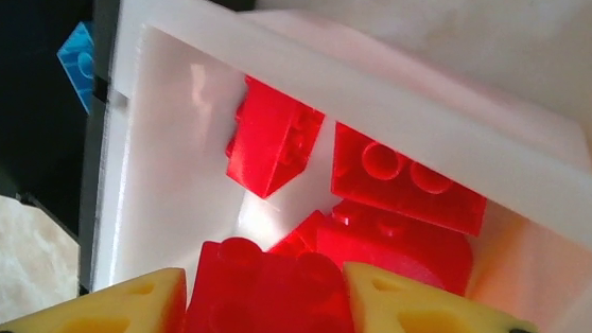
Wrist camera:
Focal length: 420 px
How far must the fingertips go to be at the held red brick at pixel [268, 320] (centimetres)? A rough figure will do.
2 cm

